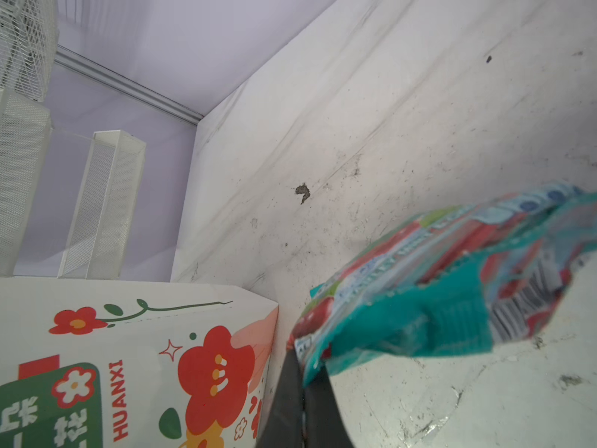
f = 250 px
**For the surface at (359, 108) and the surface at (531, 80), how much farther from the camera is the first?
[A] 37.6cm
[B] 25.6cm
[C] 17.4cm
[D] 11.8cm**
D

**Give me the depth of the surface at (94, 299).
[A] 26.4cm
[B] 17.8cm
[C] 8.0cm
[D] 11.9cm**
A

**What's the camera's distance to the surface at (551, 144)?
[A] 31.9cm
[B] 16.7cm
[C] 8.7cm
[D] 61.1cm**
B

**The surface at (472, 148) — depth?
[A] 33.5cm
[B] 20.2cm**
B

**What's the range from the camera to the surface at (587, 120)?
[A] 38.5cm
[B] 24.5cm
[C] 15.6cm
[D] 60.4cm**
C

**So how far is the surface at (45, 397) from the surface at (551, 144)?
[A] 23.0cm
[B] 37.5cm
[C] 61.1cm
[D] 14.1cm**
B

